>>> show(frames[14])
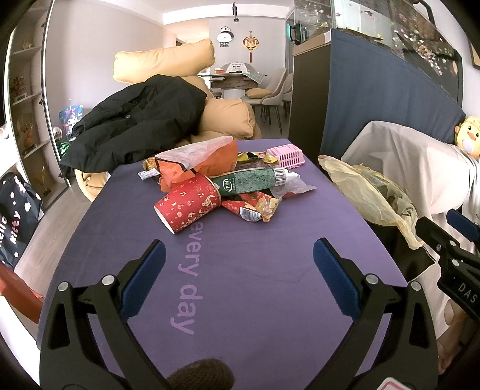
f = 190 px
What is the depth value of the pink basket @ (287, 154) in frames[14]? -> about 38.9 cm
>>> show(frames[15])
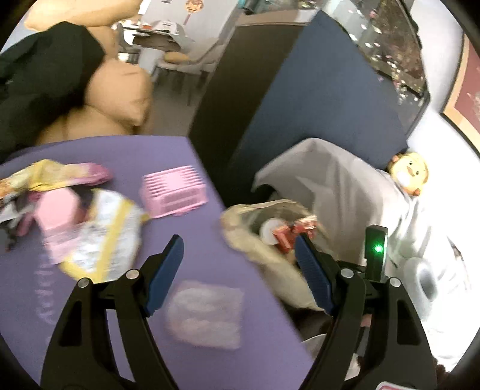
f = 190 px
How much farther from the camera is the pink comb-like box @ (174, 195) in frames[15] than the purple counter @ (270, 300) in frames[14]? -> 4.8 cm
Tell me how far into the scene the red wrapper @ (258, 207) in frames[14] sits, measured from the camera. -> about 27.6 cm
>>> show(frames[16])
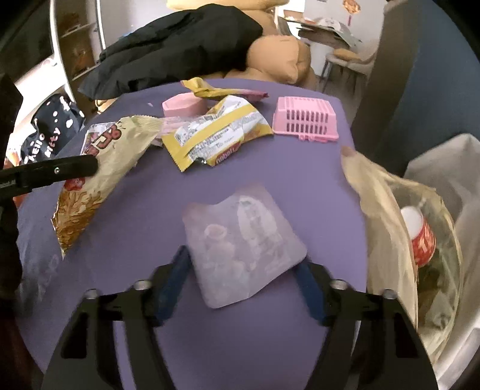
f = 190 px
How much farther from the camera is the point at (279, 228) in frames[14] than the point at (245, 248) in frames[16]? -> 14.1 cm
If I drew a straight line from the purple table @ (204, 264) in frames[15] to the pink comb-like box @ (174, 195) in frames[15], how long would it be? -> about 9.2 cm
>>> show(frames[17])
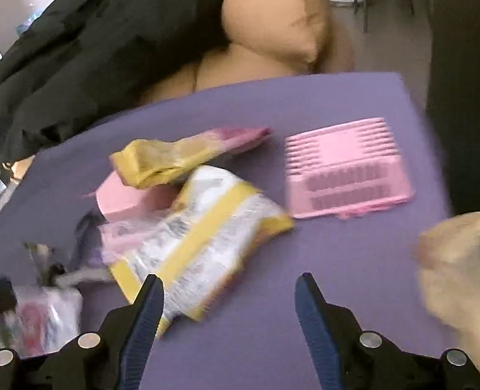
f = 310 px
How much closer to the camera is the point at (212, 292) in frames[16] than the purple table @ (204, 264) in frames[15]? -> 9.4 cm
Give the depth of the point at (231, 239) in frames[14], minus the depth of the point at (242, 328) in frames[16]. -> 15.0 cm
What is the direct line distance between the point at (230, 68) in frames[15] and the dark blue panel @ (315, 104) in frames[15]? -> about 31.1 cm
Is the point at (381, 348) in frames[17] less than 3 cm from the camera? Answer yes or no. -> no
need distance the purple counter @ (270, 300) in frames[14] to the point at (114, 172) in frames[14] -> about 51.4 cm
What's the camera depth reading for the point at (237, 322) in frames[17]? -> about 16.6 cm
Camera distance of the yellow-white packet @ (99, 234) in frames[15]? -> about 14.4 cm
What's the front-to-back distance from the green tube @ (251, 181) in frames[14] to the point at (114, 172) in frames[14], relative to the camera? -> about 15.9 cm
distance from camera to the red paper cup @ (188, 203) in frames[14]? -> about 24.4 cm
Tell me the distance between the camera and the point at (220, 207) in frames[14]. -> about 30.7 cm
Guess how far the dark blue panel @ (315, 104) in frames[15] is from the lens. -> about 36.4 cm
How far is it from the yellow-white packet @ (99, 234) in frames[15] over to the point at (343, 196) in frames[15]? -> about 40.9 cm
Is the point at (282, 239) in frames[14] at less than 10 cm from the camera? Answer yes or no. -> no
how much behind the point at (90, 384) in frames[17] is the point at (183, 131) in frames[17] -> about 26.7 cm
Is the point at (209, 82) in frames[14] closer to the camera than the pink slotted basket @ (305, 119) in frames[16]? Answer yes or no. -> no
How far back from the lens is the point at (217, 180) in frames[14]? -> about 26.9 cm
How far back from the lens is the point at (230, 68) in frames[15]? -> about 49.7 cm
